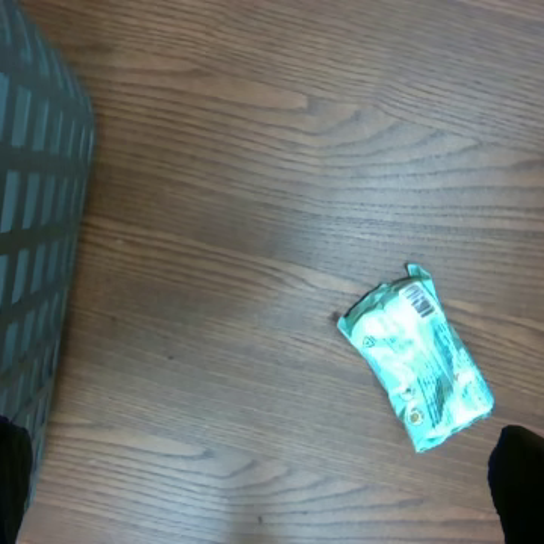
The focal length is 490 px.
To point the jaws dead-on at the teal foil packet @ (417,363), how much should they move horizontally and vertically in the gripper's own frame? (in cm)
11.8 right, then 14.5 down
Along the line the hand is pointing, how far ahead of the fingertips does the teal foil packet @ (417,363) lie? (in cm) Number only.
22.3
